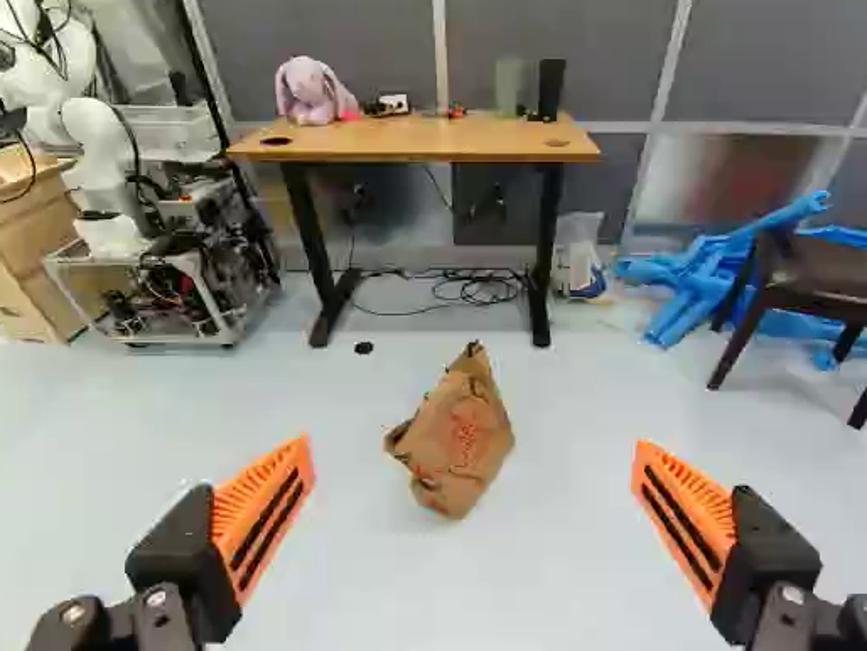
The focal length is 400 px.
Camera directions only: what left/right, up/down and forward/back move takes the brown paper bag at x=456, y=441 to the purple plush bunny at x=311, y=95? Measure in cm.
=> Left by 48.4 cm, then up by 106.2 cm, then forward by 27.0 cm.
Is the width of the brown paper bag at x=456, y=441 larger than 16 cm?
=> Yep.
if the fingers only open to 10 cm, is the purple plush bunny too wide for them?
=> Yep.
